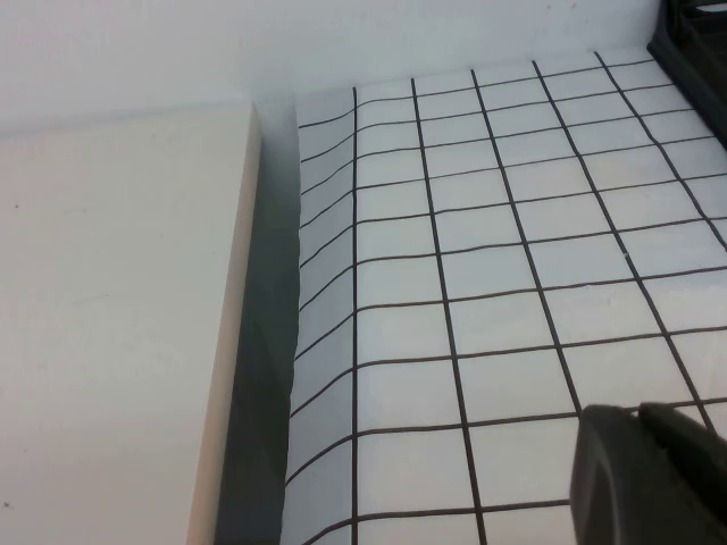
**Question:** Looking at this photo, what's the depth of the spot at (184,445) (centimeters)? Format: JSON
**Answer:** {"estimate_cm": 34.6}

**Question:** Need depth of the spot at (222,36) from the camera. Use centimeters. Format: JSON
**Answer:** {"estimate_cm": 61.2}

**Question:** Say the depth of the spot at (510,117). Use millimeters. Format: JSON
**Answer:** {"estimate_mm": 555}

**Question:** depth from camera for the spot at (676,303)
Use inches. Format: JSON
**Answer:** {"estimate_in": 14.6}

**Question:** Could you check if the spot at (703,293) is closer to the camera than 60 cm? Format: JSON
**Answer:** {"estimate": true}

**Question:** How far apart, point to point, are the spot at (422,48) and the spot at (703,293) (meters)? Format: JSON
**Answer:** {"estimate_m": 0.351}

